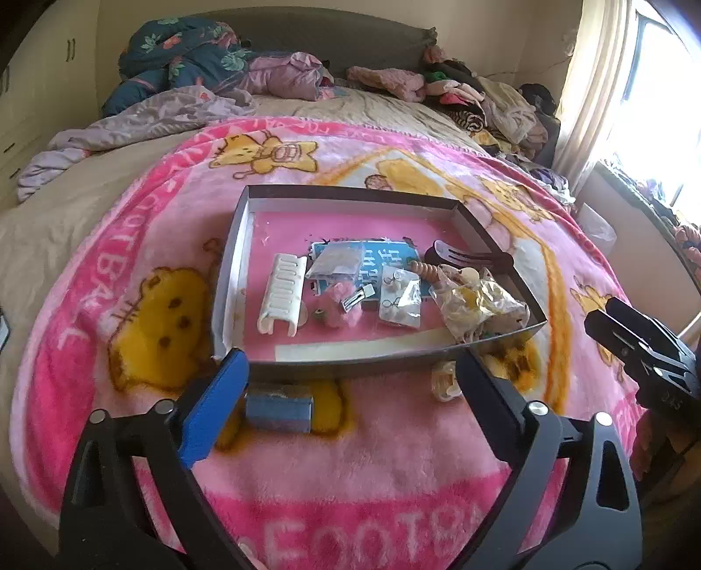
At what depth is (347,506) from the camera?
0.446ft

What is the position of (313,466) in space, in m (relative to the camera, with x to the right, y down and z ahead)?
(-0.025, 0.128, 0.153)

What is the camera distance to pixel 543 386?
220 millimetres

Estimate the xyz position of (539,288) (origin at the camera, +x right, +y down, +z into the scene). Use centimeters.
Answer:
(27.2, 1.3, 31.9)

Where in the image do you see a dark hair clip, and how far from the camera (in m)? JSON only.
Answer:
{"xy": [469, 257], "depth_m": 0.299}

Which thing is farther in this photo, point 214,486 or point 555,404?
point 555,404

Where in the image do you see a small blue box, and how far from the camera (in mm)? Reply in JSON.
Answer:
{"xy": [279, 409], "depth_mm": 150}

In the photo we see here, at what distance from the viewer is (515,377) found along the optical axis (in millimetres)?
225

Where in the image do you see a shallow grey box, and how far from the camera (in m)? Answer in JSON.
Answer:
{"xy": [351, 200], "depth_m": 0.338}

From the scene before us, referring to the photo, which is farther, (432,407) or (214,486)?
(432,407)

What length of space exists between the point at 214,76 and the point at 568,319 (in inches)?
52.86

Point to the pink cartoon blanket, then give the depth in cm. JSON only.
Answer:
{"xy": [373, 474], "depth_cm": 15.5}

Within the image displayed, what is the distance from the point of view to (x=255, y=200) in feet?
1.007

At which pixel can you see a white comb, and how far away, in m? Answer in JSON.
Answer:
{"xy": [283, 295], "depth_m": 0.190}

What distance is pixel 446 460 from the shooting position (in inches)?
6.54

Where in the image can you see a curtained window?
[614, 88]

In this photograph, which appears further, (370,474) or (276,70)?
(276,70)

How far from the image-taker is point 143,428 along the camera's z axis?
5.3 centimetres

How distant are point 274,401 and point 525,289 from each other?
273 millimetres

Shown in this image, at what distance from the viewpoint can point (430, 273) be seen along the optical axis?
0.907 feet

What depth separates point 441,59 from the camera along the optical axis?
1.369 m

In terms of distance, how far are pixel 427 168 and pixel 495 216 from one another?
18.7cm

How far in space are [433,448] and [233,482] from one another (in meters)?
0.148
